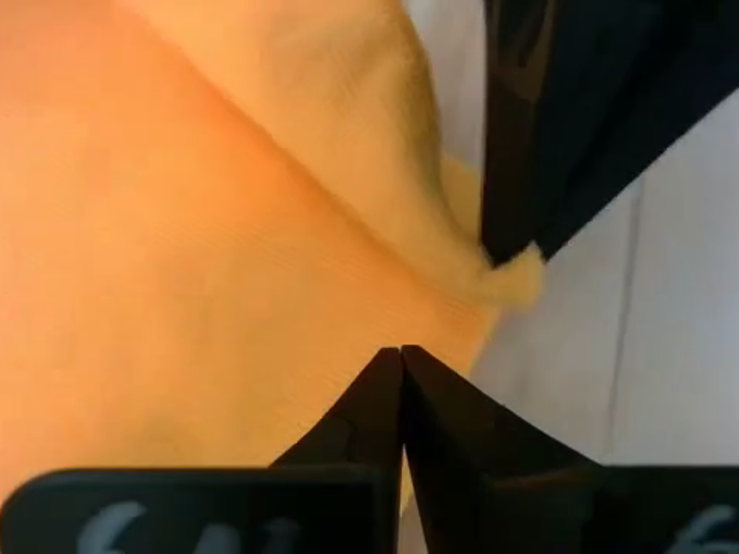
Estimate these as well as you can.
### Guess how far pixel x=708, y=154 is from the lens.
~174 mm.

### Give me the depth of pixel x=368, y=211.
~142 mm.

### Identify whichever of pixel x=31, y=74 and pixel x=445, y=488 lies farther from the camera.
Pixel x=31, y=74.

